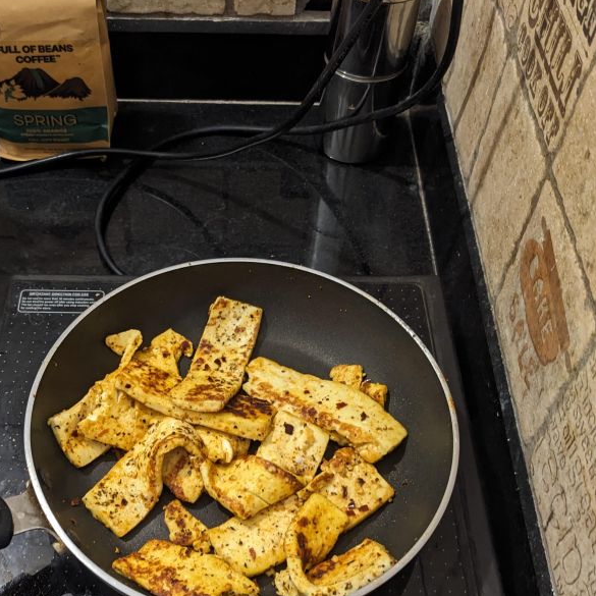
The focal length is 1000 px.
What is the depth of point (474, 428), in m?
0.54
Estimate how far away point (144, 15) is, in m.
0.68
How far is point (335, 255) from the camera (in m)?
0.64
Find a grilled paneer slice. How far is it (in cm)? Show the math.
Position in the image: (326, 407)
Edge pixels: (247, 368), (399, 441)
Size in pixels = √((399 - 247)² + (441 - 368)²) = 169 px
Real size ≈ 9.1 cm
Depth = focal length · real size / size in pixels = 1000 · 9.1 / 169 = 53.8 cm
